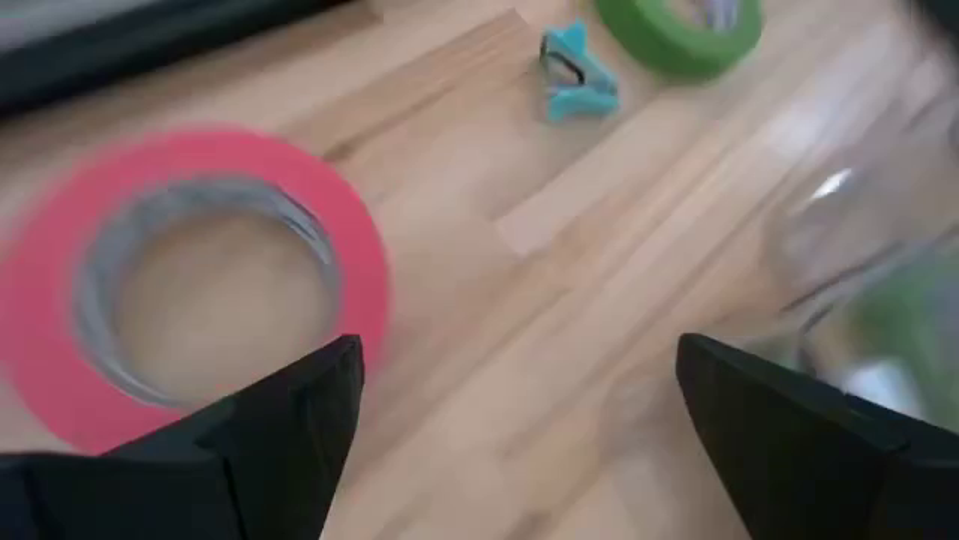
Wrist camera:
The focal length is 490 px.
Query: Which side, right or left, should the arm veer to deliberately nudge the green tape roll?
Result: Right.
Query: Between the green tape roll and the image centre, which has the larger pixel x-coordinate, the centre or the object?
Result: The object.
